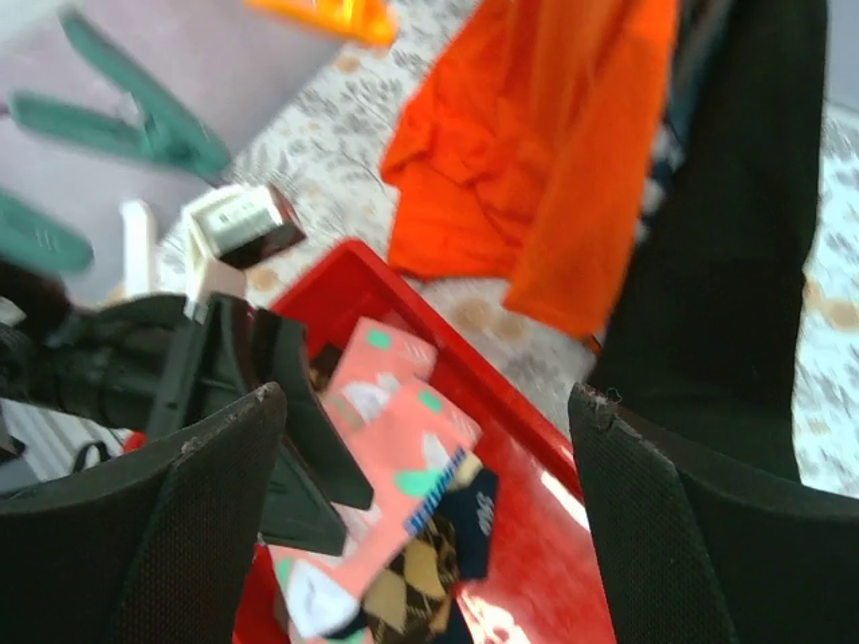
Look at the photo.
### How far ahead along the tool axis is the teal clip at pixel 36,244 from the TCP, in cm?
I'd say 8.0 centimeters.

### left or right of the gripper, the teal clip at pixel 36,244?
Left, as far as I can tell.

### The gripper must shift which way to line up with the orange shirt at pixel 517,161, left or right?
My answer: right.

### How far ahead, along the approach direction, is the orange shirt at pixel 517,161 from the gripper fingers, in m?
0.353 meters more.

